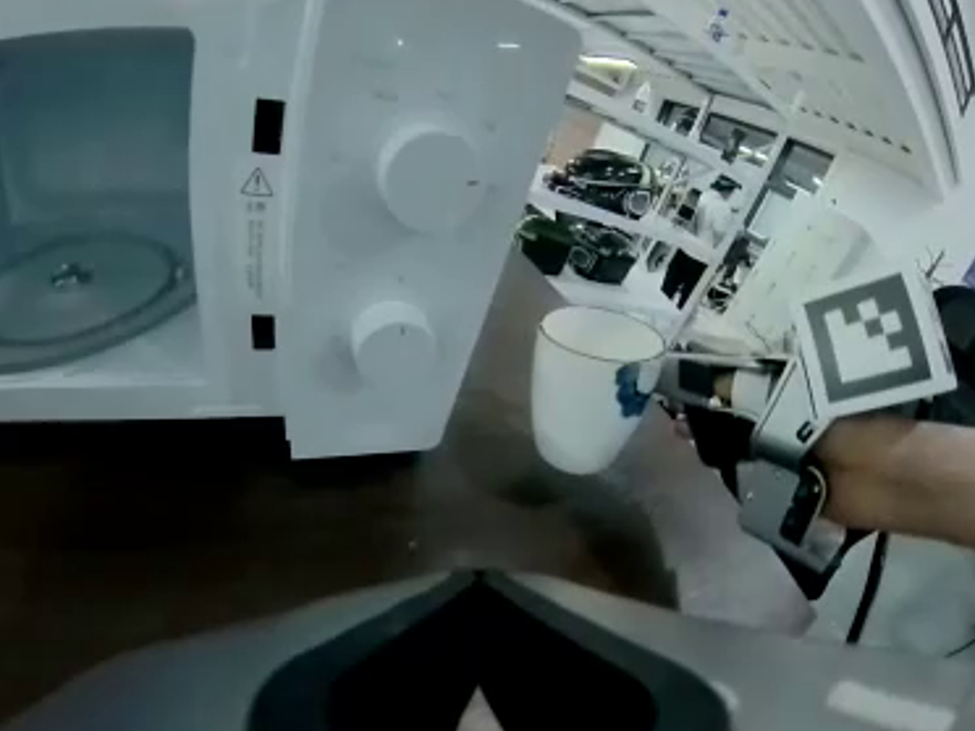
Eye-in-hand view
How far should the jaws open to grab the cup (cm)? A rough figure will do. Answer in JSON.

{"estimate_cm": 8}

